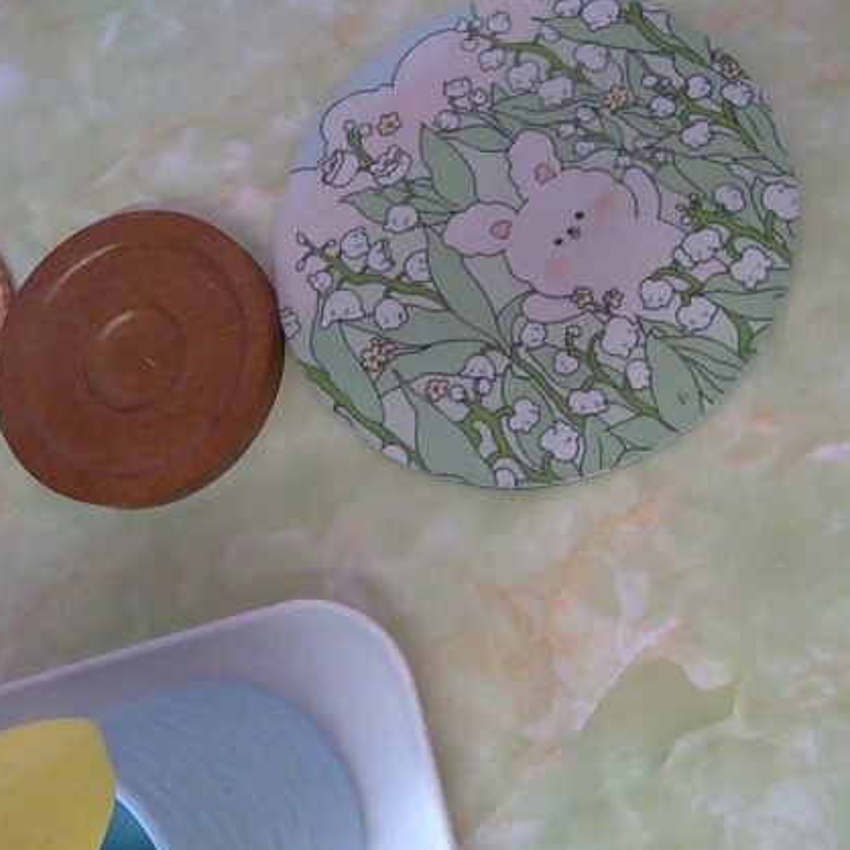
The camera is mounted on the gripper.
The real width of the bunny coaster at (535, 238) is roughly 18cm.
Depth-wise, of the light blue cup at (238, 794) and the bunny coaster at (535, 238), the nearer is the light blue cup.
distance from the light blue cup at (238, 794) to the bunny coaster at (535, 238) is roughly 19cm
